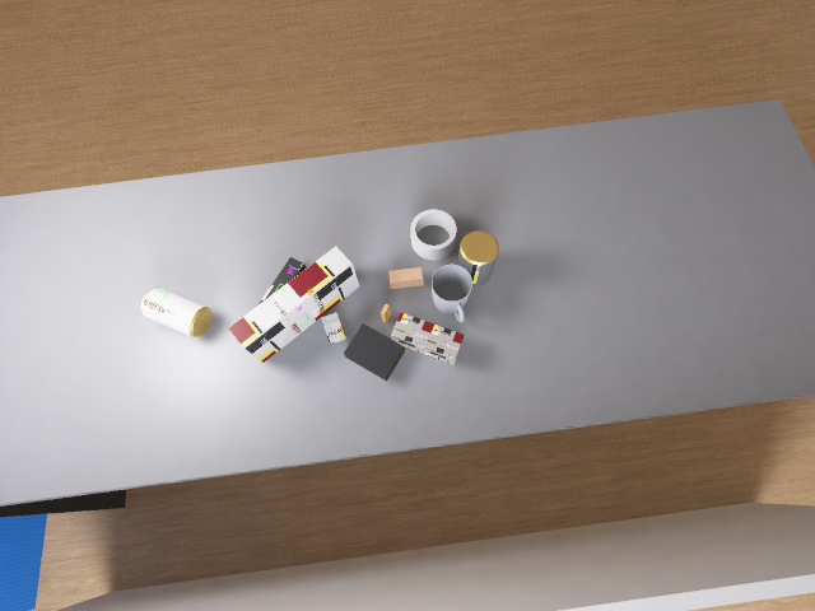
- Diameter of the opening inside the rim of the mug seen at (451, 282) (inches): 3.0
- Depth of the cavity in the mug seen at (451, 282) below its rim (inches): 3.1
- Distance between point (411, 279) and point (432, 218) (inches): 6.0
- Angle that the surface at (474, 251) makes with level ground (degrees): 0
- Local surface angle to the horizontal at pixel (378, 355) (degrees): 0
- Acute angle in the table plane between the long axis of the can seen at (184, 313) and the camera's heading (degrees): 63
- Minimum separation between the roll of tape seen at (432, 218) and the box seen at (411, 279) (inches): 1.5
